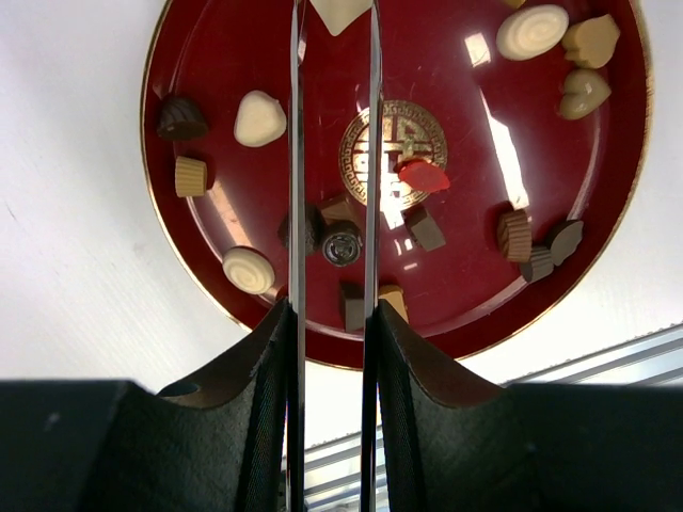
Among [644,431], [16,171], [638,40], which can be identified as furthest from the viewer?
[16,171]

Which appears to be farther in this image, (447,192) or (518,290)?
(518,290)

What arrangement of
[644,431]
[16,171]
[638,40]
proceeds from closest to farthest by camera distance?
[644,431] → [638,40] → [16,171]

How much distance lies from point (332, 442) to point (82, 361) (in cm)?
21.6

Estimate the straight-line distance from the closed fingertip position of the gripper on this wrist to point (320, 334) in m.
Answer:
0.172

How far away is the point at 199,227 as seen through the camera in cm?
28.4

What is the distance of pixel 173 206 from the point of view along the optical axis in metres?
0.266

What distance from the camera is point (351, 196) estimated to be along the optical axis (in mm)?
279

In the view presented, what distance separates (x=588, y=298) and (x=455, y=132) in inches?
6.64

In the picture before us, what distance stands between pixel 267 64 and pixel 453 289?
19.7 centimetres

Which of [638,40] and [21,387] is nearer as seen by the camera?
[21,387]

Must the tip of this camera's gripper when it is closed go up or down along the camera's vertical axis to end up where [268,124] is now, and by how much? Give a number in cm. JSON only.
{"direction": "up", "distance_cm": 9.8}

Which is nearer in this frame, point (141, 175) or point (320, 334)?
point (141, 175)

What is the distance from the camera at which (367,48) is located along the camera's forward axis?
248 millimetres

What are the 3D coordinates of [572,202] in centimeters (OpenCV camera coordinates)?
(15.8, -3.9, 28.5)

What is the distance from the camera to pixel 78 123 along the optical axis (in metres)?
0.262

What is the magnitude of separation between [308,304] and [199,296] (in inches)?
3.21

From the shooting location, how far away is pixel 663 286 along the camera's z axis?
31.6cm

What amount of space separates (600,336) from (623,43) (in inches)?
8.40

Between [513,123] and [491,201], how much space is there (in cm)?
5.1

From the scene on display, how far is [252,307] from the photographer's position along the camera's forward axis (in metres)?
0.300

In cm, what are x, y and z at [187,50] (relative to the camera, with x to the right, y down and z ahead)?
(-9.0, -12.1, 24.2)

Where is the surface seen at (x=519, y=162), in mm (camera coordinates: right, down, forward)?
(117, -63, 275)

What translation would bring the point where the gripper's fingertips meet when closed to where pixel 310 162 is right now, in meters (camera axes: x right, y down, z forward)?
(-0.018, -0.080, 0.122)

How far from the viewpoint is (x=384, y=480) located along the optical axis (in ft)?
0.294

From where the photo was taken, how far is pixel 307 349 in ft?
0.996

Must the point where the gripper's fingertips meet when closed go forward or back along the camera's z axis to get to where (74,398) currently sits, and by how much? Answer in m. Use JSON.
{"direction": "back", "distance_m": 0.116}
